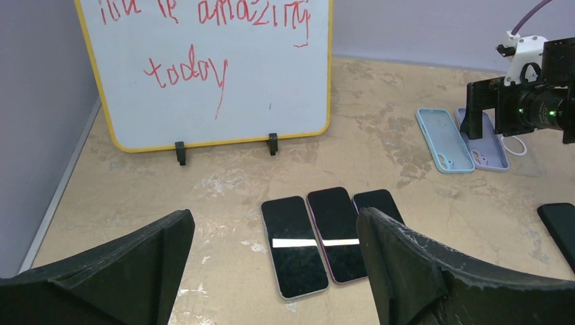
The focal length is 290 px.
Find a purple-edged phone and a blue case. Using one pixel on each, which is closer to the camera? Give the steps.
Purple-edged phone: pixel (334, 217), depth ≈ 45.3 cm
Blue case: pixel (448, 148), depth ≈ 56.5 cm
Depths: 45.3 < 56.5
Answer: purple-edged phone
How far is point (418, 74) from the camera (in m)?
0.68
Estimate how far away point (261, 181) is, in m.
0.48
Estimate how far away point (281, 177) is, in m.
0.49
